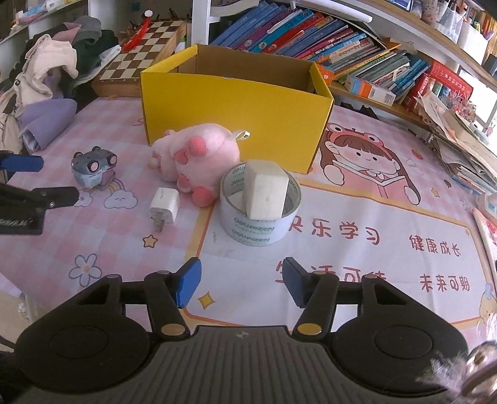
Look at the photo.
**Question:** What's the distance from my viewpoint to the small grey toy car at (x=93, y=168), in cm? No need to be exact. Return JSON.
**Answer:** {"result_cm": 23}

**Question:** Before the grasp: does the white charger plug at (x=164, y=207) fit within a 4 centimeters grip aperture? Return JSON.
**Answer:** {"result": true}

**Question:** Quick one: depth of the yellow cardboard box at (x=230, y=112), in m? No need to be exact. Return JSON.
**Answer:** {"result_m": 0.26}

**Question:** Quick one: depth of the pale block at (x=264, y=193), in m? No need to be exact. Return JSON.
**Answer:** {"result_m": 0.19}

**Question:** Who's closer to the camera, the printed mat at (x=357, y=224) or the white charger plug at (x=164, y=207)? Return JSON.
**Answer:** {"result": "white charger plug"}

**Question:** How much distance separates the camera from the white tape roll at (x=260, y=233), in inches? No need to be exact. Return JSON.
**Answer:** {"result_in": 9}

